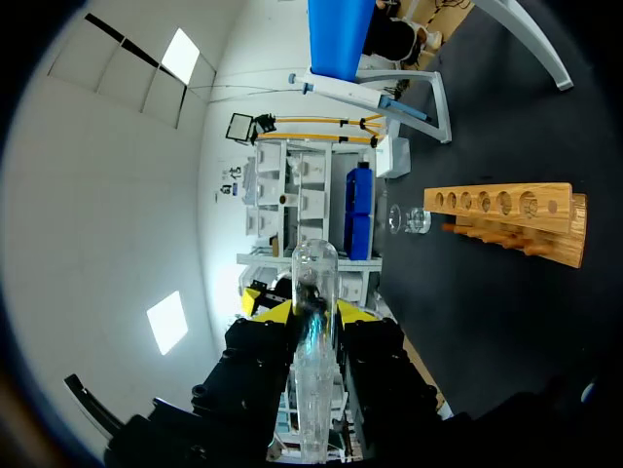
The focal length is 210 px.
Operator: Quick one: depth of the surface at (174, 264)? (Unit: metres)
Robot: Somewhere near 1.956 metres.
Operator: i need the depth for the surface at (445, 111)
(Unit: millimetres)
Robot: It's 294 millimetres away.
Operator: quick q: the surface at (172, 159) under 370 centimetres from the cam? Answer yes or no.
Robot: yes
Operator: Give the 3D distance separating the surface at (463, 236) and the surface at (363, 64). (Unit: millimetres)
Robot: Somewhere around 2762 millimetres.
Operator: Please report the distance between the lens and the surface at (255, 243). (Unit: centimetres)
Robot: It's 244.9 centimetres away.
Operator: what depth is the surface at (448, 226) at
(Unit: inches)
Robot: The camera is 9.5 inches from the surface at (448, 226).
